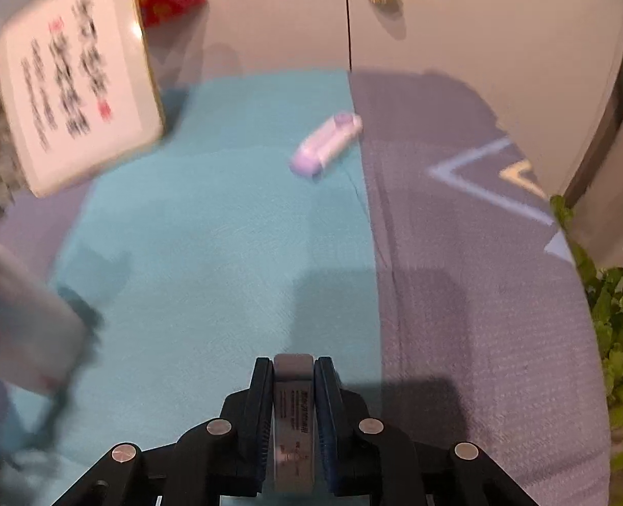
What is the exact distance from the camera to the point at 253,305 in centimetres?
16.8

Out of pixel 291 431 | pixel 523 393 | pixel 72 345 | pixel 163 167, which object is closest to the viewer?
pixel 291 431

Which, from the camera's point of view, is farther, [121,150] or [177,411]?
[121,150]

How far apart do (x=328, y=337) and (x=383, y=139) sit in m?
0.176

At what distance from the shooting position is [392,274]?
0.570 ft

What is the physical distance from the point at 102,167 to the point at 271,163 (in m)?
0.191

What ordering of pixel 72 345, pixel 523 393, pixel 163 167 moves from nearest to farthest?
1. pixel 523 393
2. pixel 72 345
3. pixel 163 167

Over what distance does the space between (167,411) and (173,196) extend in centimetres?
16.2

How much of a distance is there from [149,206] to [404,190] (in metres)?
0.193

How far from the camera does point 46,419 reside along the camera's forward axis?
124 mm

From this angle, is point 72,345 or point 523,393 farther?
point 72,345

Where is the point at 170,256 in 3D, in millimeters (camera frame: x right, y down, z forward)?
(-93, 1, 193)

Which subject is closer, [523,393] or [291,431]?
[291,431]

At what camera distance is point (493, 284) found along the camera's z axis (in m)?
0.165

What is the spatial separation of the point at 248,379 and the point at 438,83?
0.379m

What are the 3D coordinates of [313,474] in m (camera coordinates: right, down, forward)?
(0.002, 0.086, 0.100)

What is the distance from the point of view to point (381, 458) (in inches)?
2.38

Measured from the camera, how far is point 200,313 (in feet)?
0.548

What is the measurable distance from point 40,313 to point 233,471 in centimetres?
15.5

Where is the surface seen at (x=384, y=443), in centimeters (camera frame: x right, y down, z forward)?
(1.9, 4.6, 6.6)

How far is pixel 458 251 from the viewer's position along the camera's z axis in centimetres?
18.0

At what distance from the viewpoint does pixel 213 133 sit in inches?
10.96

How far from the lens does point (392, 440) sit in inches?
2.64
